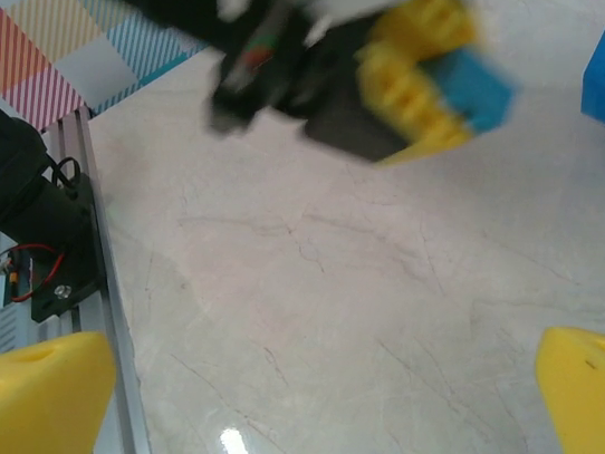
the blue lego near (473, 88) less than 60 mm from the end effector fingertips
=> no
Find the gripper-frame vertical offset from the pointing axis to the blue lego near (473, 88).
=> 32 mm up
